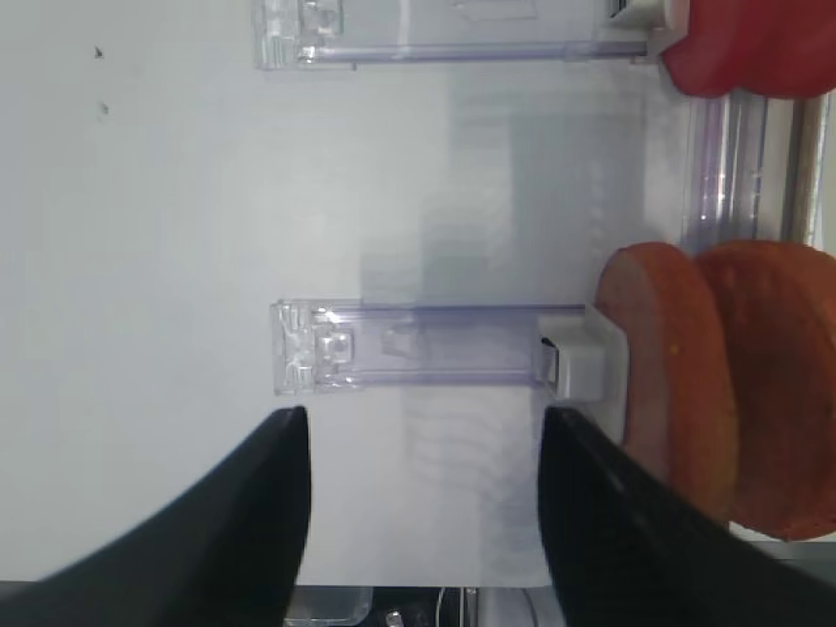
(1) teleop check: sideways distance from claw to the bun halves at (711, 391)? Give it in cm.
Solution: right: 7.4 cm
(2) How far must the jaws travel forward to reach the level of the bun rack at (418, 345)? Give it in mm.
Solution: approximately 133 mm
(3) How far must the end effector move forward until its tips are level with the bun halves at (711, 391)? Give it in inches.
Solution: approximately 1.5 in
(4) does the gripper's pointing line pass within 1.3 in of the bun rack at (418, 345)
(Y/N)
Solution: N
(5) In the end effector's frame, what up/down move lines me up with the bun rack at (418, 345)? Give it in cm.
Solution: down: 4.9 cm
